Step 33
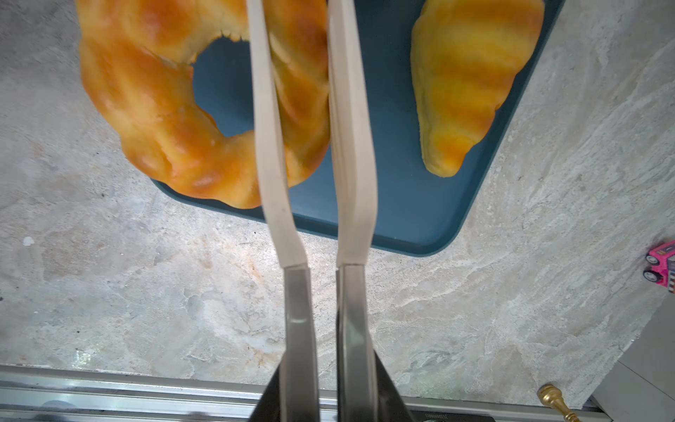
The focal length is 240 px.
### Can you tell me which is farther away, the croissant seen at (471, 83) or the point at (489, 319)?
The point at (489, 319)

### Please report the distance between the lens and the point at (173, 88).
Approx. 0.100m

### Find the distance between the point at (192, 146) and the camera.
Approx. 0.107m

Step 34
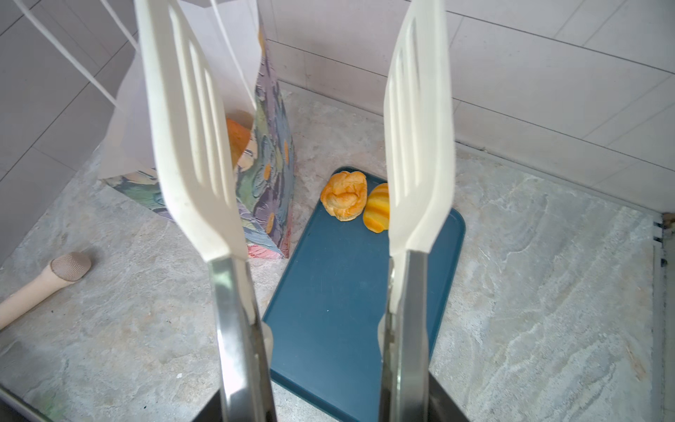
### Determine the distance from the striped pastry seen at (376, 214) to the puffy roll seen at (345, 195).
Approx. 0.062m

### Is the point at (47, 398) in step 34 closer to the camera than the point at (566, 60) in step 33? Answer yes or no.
No

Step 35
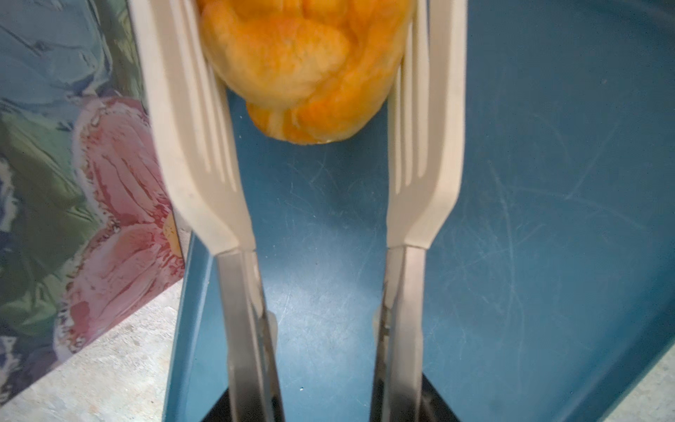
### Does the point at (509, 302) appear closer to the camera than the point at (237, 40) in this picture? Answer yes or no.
No

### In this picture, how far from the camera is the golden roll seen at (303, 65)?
Approx. 0.065m

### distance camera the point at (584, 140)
Approx. 0.114m

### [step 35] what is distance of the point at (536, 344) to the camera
Approx. 0.143m

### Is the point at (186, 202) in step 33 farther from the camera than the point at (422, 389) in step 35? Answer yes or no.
Yes

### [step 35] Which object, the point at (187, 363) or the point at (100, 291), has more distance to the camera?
The point at (187, 363)

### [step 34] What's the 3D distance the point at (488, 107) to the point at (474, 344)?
Approx. 0.396m

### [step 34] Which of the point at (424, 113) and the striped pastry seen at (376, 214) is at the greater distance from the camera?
The striped pastry seen at (376, 214)

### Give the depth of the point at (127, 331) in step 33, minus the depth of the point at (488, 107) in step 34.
-0.208m

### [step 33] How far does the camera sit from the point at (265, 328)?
Approx. 0.248m

